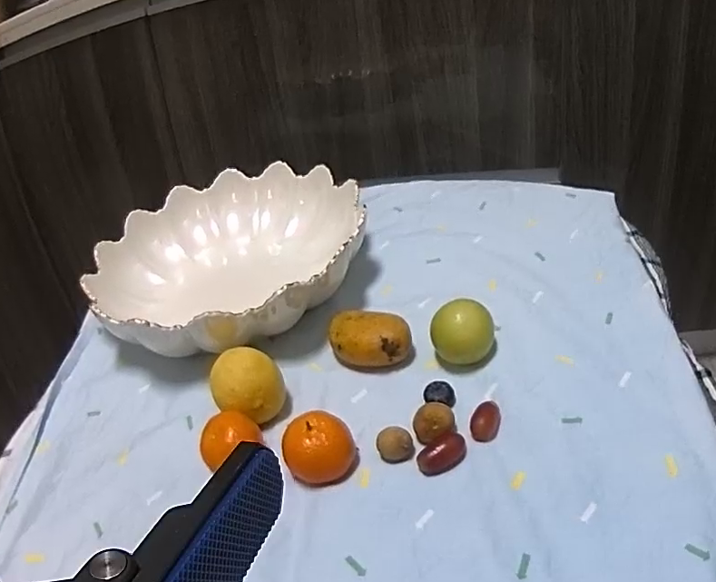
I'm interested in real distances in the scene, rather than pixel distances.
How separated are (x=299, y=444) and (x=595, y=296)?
26.7 cm

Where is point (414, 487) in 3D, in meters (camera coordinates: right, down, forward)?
(0.030, 0.120, 0.328)

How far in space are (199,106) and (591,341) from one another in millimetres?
659

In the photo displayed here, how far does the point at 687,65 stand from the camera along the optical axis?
0.63 m

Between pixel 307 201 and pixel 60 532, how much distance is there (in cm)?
40.7

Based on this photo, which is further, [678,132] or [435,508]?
[678,132]

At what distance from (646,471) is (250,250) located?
1.480ft

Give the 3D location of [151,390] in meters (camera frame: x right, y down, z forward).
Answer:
(-0.180, 0.082, 0.450)

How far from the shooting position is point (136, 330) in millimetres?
416

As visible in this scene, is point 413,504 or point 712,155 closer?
point 413,504

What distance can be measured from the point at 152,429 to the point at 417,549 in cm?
23.3

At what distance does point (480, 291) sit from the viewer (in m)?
0.48

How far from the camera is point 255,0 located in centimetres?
68.7

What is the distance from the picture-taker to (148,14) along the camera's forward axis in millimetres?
714

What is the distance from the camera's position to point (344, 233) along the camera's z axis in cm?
54.0

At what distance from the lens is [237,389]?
37.4cm

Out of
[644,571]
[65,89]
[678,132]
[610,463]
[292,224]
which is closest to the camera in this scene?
[644,571]

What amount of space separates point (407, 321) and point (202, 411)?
0.18m

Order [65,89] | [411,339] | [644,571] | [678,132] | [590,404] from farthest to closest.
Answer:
[65,89], [678,132], [411,339], [590,404], [644,571]

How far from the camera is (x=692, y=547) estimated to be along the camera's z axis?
0.24m

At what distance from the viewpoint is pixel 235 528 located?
95 millimetres

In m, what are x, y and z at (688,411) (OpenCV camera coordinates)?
(0.210, 0.081, 0.311)

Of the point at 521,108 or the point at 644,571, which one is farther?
the point at 521,108
